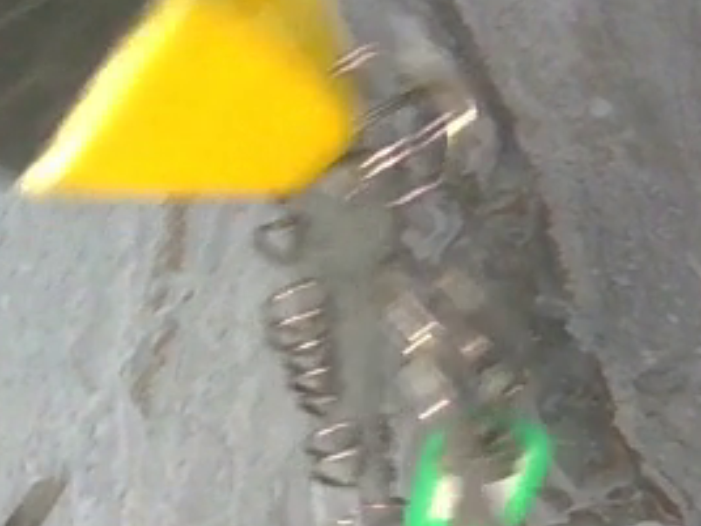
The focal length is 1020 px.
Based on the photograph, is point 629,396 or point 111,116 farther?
point 629,396

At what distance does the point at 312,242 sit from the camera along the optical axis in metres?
0.370

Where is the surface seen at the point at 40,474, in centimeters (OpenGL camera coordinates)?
(-9.0, -6.3, -32.7)

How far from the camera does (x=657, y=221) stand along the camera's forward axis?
367 mm

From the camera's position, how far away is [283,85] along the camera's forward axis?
131mm

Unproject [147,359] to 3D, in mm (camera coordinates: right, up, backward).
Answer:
(-64, -31, -347)

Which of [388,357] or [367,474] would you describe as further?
[388,357]

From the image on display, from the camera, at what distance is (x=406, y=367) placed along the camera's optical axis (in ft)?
1.114

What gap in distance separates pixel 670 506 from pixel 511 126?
0.160 meters

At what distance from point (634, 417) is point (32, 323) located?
0.652 feet

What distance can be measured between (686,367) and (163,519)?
171mm

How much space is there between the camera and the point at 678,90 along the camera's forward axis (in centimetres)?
40.3

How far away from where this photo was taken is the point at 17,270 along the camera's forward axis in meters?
0.370

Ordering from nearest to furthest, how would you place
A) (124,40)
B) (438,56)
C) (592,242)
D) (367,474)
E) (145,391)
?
(124,40)
(367,474)
(145,391)
(592,242)
(438,56)

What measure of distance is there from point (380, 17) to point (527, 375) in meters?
0.179

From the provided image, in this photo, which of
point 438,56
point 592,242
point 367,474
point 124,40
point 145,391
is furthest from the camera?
point 438,56

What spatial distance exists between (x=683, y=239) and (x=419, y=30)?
145mm

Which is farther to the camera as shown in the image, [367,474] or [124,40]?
[367,474]

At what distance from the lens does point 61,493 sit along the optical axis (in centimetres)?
32.4

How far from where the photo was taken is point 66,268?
0.370 m

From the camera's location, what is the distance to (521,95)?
1.331 feet

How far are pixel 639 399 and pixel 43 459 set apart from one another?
7.30 inches

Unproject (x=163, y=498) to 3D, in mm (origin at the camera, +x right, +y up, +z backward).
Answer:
(-54, -69, -320)
